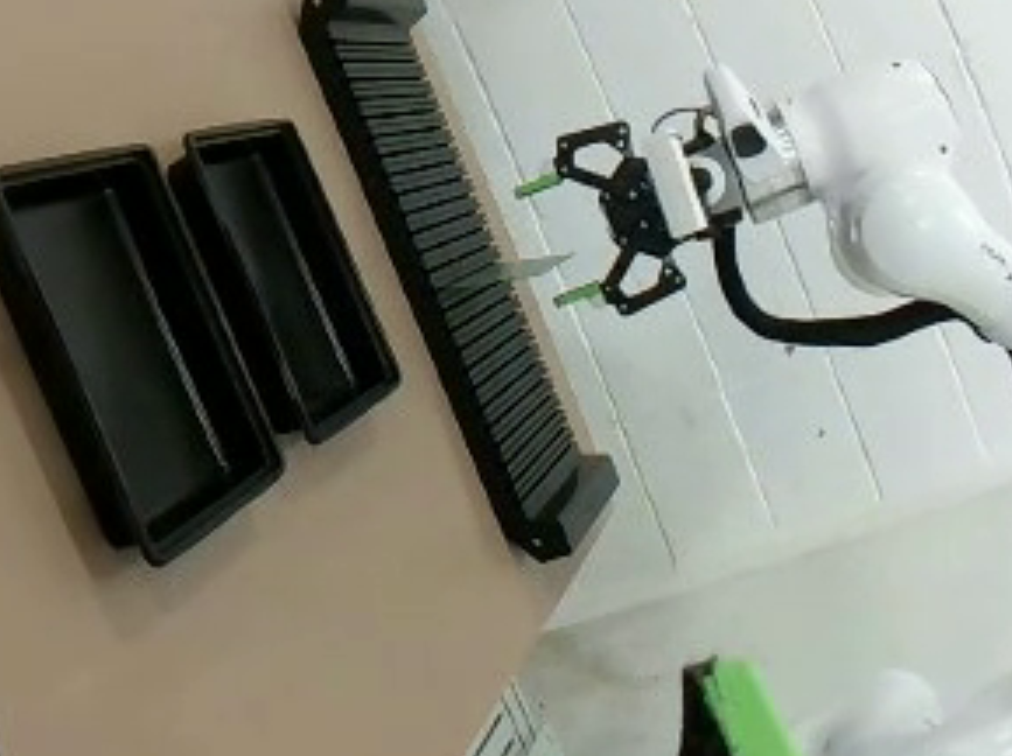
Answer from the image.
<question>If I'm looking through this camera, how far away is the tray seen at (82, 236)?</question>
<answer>~62.1 centimeters.</answer>
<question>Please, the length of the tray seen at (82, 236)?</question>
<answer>~18.9 centimeters.</answer>
